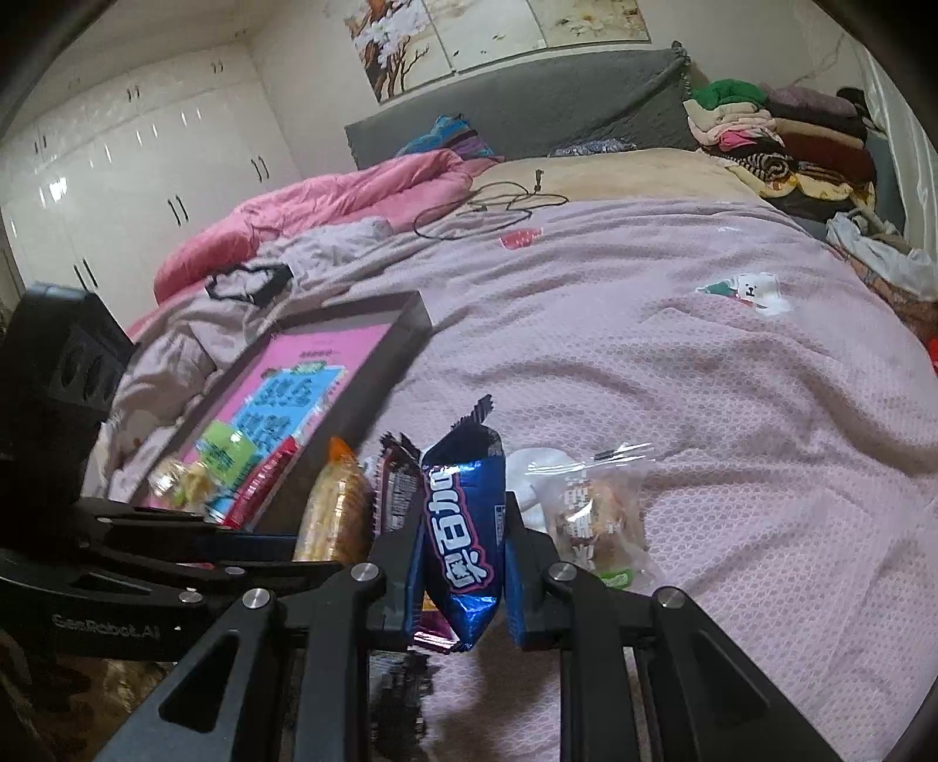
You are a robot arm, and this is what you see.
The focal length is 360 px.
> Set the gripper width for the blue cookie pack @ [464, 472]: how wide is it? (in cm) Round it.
2cm wide.
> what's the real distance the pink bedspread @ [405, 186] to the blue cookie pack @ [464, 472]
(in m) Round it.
Somewhere around 1.00m.
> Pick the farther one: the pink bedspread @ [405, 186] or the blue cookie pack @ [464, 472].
Farther: the pink bedspread
